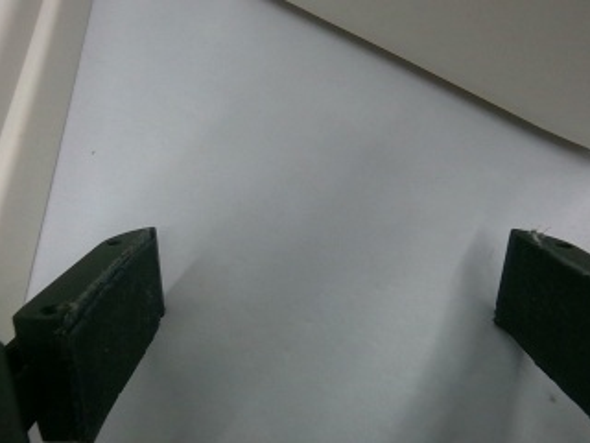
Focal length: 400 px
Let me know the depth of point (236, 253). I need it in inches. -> 4 inches
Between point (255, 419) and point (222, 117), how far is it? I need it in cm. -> 9 centimetres
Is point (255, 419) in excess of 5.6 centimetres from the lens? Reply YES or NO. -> YES
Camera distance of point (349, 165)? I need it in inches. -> 5 inches
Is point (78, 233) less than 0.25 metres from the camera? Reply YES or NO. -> YES
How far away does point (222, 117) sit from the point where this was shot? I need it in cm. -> 13 centimetres
